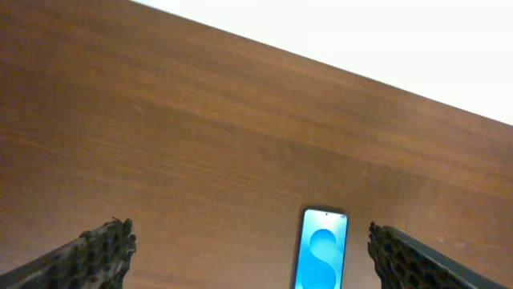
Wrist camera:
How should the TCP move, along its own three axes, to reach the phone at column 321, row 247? 10.1 cm to the right, then 25.0 cm down, then 22.3 cm forward
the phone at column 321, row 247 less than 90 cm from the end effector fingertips Yes
